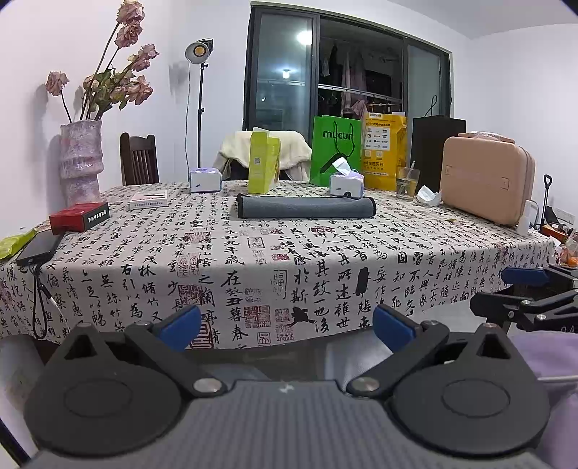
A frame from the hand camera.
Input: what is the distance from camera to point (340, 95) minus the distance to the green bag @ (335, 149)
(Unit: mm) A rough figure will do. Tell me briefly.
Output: Along the optical axis, point (340, 95) is offset behind the green bag @ (335, 149) by 2290 mm.
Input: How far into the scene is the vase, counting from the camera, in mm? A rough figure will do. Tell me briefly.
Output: The vase appears at a camera distance of 516 mm.
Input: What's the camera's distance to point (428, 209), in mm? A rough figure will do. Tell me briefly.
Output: Point (428, 209) has a depth from the camera of 710 mm.
